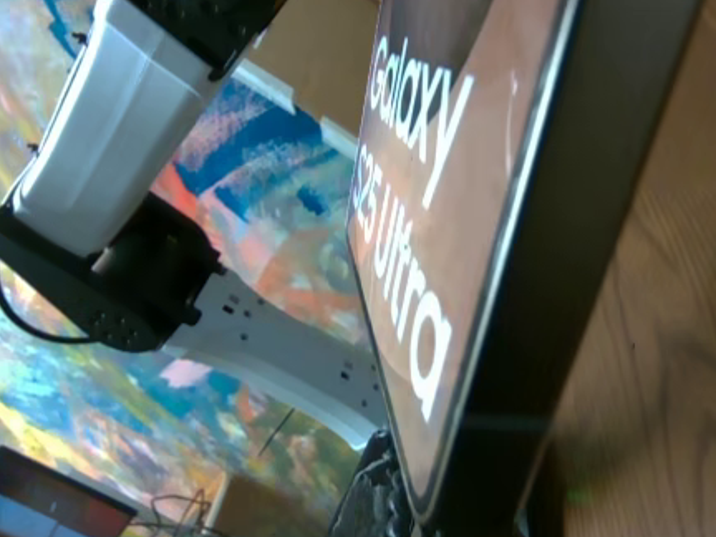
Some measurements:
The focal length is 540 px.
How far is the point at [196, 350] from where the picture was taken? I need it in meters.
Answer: approx. 0.40 meters
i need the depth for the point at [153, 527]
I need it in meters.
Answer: approx. 1.64 meters
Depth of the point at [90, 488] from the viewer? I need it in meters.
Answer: approx. 1.37 meters
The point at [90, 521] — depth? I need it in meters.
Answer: approx. 1.43 meters
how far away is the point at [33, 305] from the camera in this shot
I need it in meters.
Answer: approx. 1.29 meters
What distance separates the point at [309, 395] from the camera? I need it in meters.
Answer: approx. 0.43 meters
